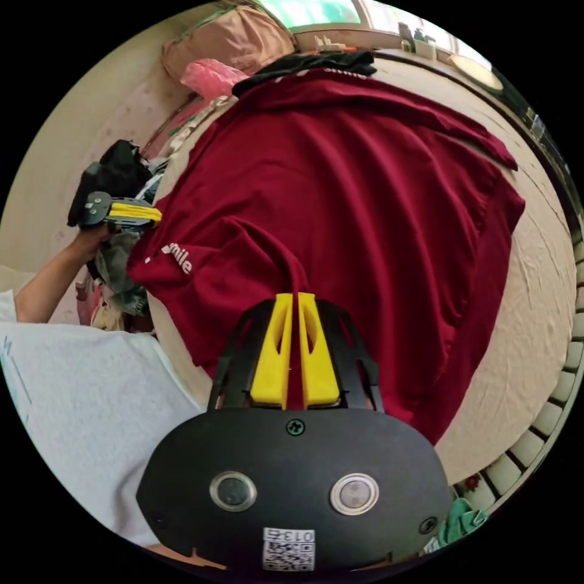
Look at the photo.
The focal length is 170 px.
The z-distance from the camera to the point at (392, 221) is 14 cm.
Of the point at (348, 244) and the point at (236, 217), the one in front from the camera's view is the point at (348, 244).
Between the point at (344, 192) and the point at (169, 388), the more distant from the lens is the point at (169, 388).
When the point at (204, 404) and the point at (418, 356) are compared by camera distance, the farther is the point at (204, 404).
The distance from the point at (204, 404) to the point at (418, 356) is 28 cm.
